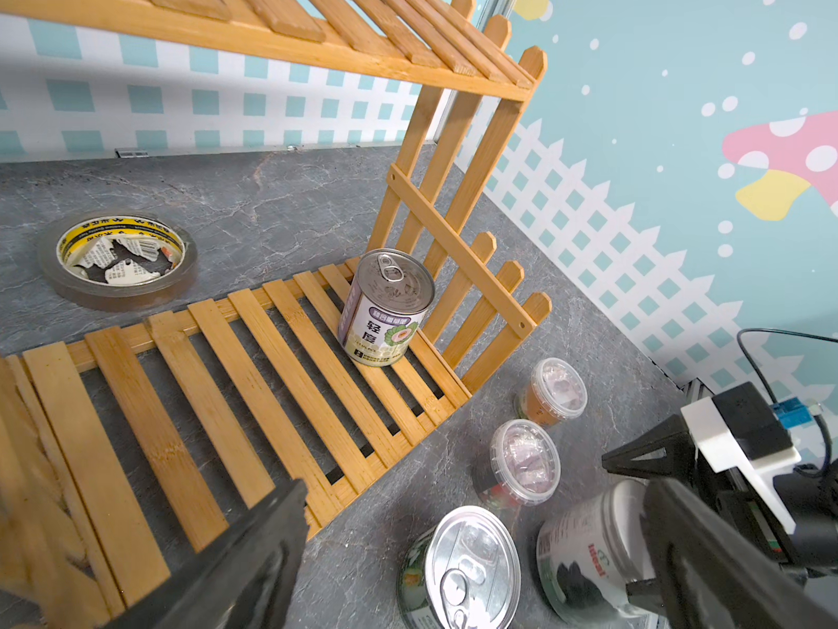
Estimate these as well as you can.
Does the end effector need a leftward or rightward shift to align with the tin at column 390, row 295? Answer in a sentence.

Measured against the claw, the tin at column 390, row 295 lies left.

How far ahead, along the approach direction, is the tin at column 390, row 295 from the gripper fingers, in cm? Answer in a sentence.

To be level with the tin at column 390, row 295, the gripper must still advance 22 cm.

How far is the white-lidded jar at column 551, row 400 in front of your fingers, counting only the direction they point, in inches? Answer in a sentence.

The white-lidded jar at column 551, row 400 lies ahead of the gripper tips, along the gripper axis, by 9 in.

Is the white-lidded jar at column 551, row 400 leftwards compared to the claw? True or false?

False.

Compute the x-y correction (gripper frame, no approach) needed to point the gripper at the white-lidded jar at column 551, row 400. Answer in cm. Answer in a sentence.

In gripper coordinates, pointing the fingers straight at the white-lidded jar at column 551, row 400 calls for a shift of 9 cm right and 17 cm down.

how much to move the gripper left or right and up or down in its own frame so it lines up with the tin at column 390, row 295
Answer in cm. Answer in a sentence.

To center the tin at column 390, row 295 on the tool axis, the gripper moves 7 cm left and 4 cm down.

